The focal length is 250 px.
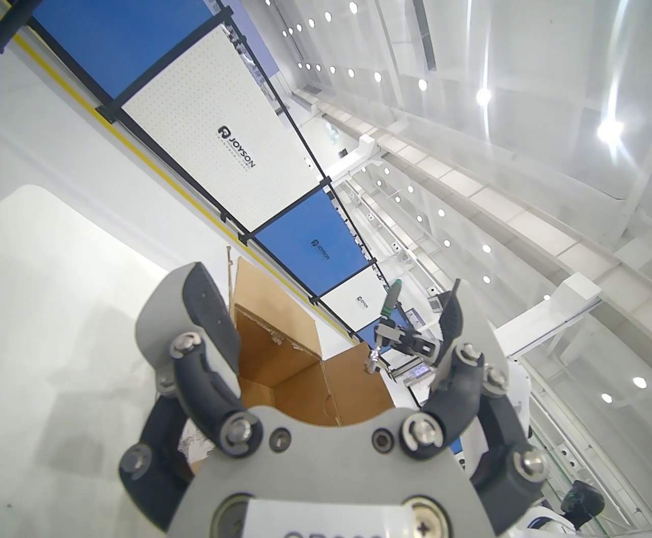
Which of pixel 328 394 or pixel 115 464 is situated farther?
pixel 328 394

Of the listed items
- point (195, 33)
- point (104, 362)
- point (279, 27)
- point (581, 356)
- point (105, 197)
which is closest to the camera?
point (104, 362)

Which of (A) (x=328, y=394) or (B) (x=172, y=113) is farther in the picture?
(B) (x=172, y=113)

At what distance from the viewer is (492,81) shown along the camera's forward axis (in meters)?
6.391

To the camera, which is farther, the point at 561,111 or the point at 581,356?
the point at 581,356

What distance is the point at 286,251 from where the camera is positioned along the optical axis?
9.877 ft

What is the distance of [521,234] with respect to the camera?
7419 mm

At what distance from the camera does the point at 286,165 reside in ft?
7.723

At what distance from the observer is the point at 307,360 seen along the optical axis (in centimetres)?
59.6

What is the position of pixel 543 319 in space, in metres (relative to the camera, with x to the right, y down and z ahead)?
(6.103, 1.447, 6.763)

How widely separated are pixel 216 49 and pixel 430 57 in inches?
338.35

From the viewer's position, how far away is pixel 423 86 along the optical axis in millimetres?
8088

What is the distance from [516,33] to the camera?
5.164 meters

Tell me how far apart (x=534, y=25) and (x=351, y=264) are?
7.091 m

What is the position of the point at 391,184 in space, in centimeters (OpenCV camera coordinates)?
(264.9, -379.9, 1081.9)

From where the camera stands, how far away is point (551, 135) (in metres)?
6.059

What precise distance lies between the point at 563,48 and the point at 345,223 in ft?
22.298

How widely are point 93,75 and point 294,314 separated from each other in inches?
92.80

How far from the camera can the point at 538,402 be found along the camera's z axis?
7.852 meters

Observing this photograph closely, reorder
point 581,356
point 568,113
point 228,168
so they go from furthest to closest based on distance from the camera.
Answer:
1. point 581,356
2. point 568,113
3. point 228,168

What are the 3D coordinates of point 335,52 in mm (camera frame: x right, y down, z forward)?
(99, -9281, 9978)

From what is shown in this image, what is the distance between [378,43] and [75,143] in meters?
10.453

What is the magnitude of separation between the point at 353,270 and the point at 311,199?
1.331m
